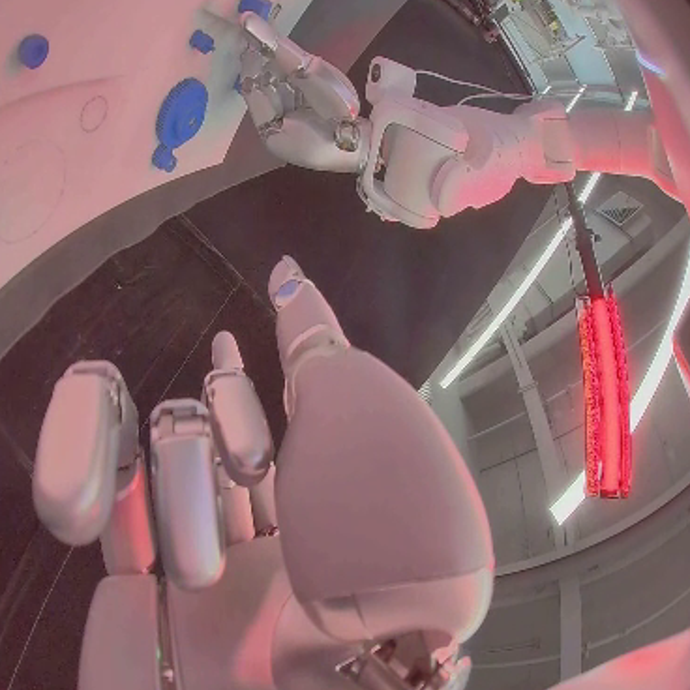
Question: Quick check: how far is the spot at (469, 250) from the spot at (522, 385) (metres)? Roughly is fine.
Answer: Approx. 1.89 meters

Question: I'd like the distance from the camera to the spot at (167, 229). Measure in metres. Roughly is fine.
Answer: Approx. 0.62 meters

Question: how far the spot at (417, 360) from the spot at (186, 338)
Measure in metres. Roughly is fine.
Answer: Approx. 1.11 meters

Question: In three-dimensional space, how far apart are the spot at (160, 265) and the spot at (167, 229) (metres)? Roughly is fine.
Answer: Approx. 0.09 meters

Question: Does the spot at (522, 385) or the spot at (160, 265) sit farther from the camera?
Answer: The spot at (522, 385)

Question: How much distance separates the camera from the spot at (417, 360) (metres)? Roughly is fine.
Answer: Approx. 1.35 meters

